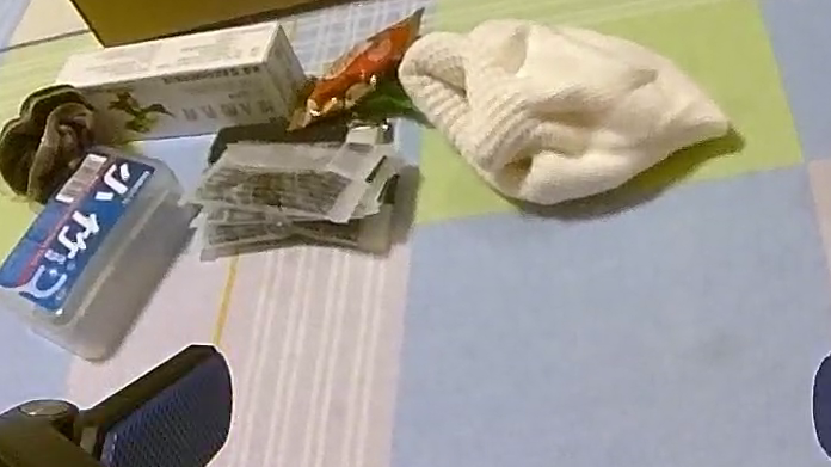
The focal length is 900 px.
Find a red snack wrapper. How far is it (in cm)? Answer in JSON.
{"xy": [365, 74], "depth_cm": 36.3}
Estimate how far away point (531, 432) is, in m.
0.273
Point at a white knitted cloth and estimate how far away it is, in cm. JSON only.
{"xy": [567, 127], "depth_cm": 30.8}
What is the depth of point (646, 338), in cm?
28.6
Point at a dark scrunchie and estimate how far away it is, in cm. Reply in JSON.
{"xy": [48, 134], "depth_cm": 34.9}
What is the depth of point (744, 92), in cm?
34.7
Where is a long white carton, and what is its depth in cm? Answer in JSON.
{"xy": [186, 78], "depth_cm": 37.8}
